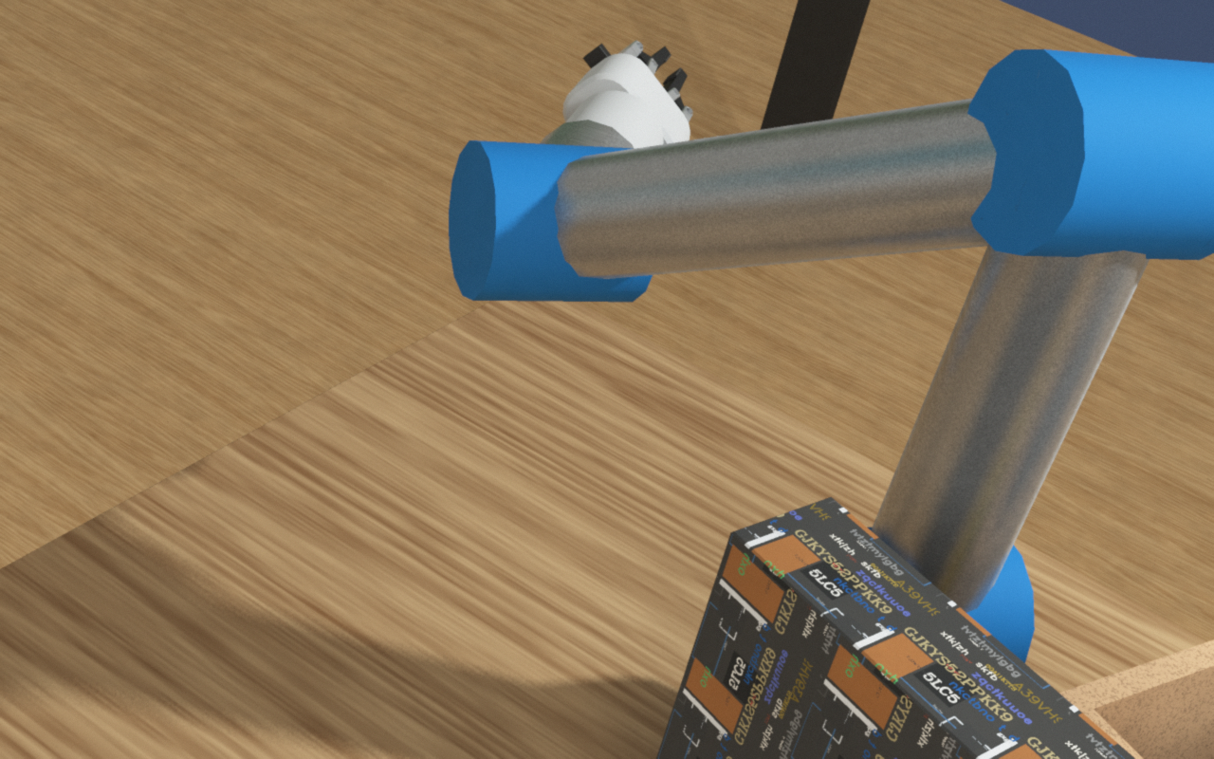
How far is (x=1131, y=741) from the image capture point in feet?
2.645

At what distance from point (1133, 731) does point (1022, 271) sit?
0.258 m

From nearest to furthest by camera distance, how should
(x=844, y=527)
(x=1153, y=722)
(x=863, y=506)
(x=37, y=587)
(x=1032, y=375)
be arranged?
1. (x=844, y=527)
2. (x=1032, y=375)
3. (x=1153, y=722)
4. (x=37, y=587)
5. (x=863, y=506)

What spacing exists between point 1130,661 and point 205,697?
592 mm

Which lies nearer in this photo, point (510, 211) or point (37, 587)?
point (510, 211)

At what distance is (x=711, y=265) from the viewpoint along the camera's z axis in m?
0.797

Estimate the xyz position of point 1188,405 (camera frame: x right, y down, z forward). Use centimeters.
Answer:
(115.7, 5.2, 324.8)

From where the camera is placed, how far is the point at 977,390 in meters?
0.720

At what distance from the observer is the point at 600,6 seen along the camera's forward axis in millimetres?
4375

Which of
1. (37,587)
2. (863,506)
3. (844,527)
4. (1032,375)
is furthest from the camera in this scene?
(863,506)

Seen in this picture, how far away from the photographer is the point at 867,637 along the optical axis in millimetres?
579

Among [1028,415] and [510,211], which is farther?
[510,211]

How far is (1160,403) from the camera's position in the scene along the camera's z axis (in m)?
3.229

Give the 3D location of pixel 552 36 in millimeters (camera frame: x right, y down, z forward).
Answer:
(-138, -866, 4126)

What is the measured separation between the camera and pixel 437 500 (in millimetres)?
1054

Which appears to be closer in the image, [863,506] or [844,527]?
[844,527]

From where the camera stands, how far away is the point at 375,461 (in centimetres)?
107.4

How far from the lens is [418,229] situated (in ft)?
10.397

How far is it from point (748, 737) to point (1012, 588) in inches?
8.91

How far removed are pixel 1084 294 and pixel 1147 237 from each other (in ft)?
0.118

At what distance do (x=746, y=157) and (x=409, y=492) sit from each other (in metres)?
0.394

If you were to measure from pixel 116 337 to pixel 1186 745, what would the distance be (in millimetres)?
2137

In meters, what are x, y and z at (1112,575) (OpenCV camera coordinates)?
(0.840, 0.325, 2.711)
